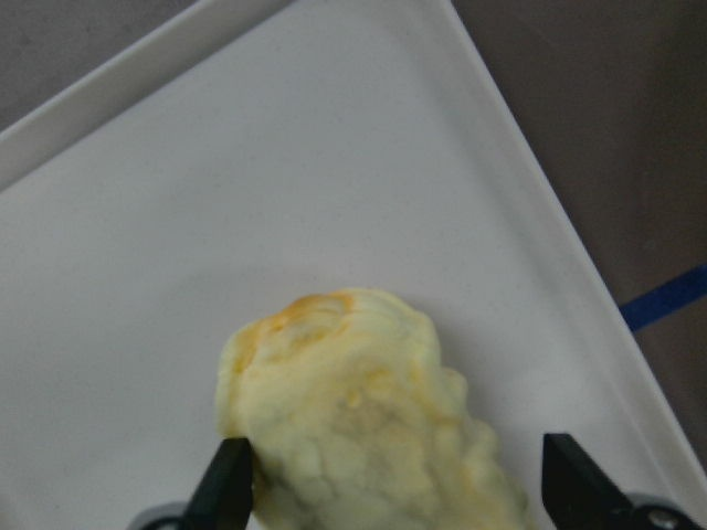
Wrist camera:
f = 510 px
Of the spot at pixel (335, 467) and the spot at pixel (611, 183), the spot at pixel (335, 467) is higher.
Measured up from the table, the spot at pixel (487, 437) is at 3.1 centimetres.
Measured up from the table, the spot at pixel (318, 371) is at 4.0 centimetres.
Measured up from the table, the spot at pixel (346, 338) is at 3.8 centimetres.
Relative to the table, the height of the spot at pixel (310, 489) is 4.4 centimetres.
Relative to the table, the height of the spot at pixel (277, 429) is 4.2 centimetres.
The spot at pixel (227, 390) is 3.5 centimetres above the table.
